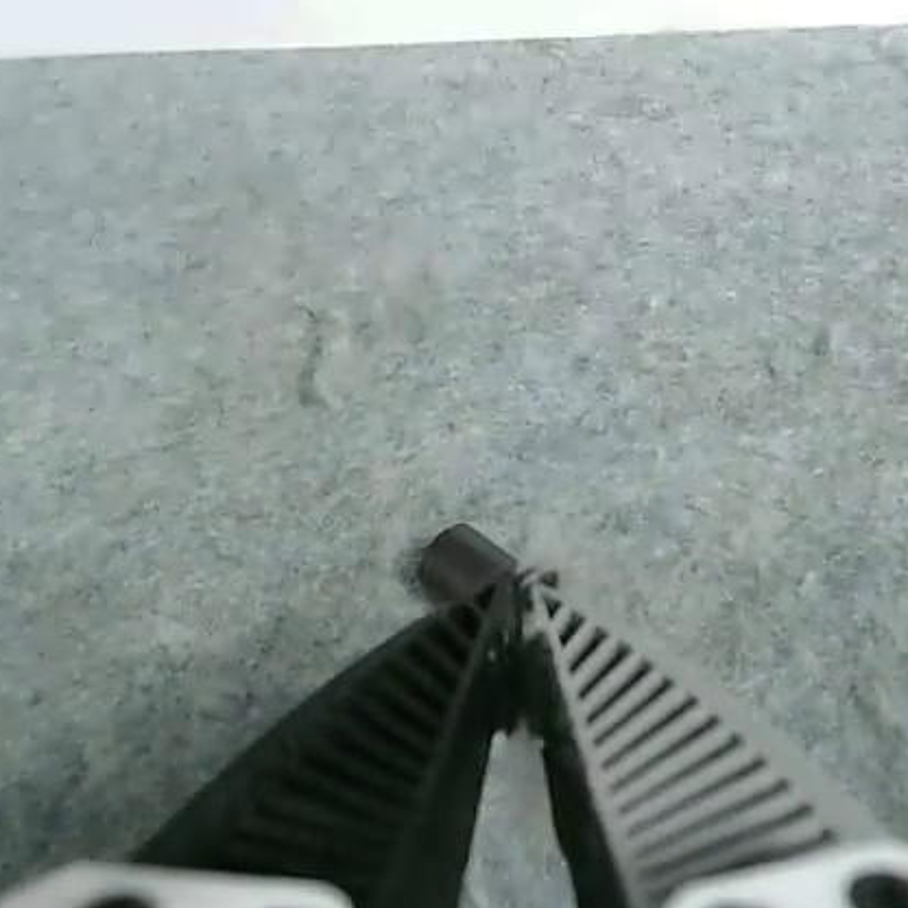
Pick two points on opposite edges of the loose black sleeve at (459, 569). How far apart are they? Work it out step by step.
Physical size ≈ 1.9 cm
Edges: (424, 592), (495, 546)
Size in the image = √((495 - 424)² + (592 - 546)²) = 85 px
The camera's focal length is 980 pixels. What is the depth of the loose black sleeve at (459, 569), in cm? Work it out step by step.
Distance = focal length × physical size / size in the image = 980 × 1.9 / 85 = 21.9 cm
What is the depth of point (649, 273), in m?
0.304
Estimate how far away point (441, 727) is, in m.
0.100
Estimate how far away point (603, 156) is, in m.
0.350
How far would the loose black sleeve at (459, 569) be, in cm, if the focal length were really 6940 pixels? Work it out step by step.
Distance = focal length × physical size / size in the image = 6940 × 1.9 / 85 = 155.1 cm
